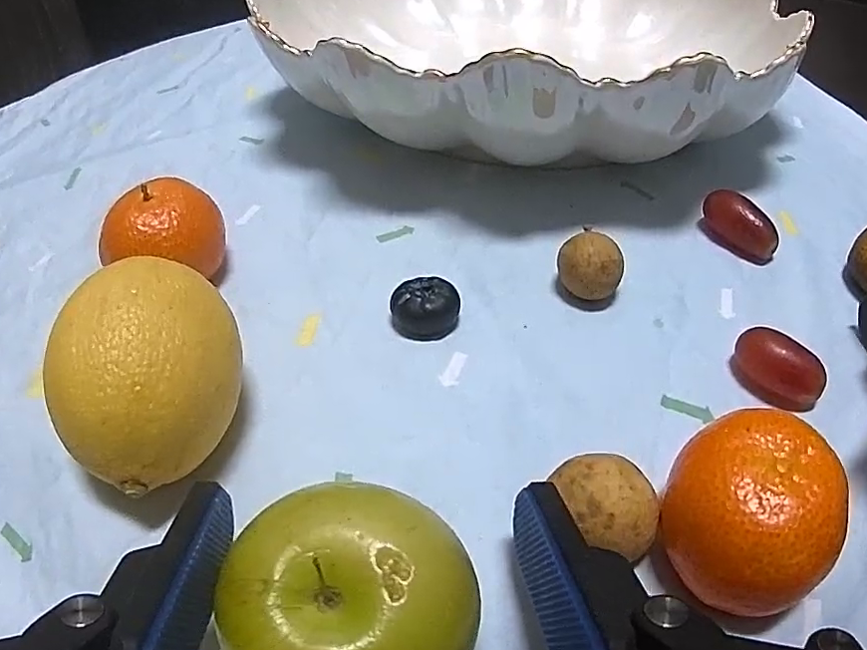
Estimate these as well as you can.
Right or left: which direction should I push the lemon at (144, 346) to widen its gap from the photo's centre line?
Left.

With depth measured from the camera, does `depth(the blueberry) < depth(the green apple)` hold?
No.

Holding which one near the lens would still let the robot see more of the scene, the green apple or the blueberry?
The blueberry.

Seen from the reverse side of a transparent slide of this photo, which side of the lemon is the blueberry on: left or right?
Left.

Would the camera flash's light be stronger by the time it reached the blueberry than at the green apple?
No.

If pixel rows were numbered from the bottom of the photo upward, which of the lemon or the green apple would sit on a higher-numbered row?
The lemon.

